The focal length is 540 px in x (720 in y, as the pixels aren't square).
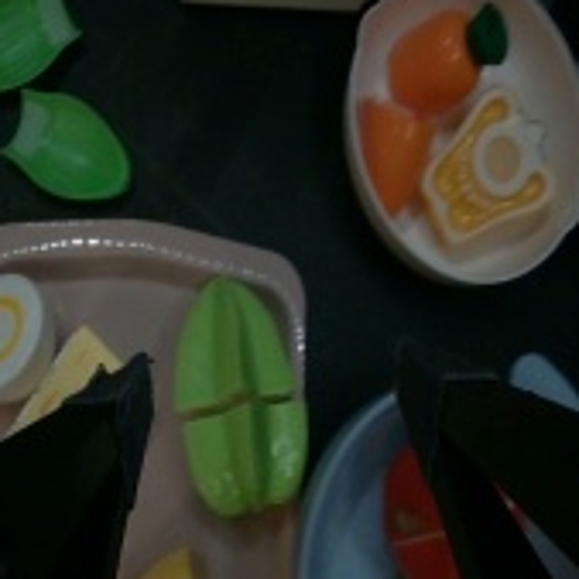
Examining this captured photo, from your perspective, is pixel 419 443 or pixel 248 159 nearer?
pixel 419 443

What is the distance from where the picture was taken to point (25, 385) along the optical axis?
0.711ft

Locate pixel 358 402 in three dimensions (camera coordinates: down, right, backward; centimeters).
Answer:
(4.0, 3.2, -25.6)

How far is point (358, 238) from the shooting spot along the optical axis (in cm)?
27.0

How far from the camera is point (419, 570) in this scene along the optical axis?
21.4cm

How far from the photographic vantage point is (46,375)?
8.83 inches

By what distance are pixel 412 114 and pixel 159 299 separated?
0.135 metres

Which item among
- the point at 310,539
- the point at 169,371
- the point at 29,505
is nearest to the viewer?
the point at 29,505

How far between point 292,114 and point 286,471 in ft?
0.449

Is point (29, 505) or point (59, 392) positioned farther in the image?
point (59, 392)

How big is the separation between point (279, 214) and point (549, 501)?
0.193 meters

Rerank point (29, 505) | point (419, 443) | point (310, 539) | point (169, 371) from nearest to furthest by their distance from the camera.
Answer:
1. point (29, 505)
2. point (419, 443)
3. point (310, 539)
4. point (169, 371)

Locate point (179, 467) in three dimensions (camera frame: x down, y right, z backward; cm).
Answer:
(6.1, -5.0, -23.9)

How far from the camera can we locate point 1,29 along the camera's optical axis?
0.253 meters

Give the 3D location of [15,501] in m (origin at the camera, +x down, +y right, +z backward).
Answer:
(0.024, -0.041, -0.077)

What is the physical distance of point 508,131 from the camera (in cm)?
25.8

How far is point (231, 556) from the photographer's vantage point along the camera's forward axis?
9.30 inches

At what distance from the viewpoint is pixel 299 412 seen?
21.4 centimetres

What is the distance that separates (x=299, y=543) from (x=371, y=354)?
8.7 cm

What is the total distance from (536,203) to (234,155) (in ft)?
0.466

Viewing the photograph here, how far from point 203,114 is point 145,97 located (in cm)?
3.0

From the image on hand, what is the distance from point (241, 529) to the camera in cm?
23.8

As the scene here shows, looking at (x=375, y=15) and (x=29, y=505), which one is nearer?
(x=29, y=505)
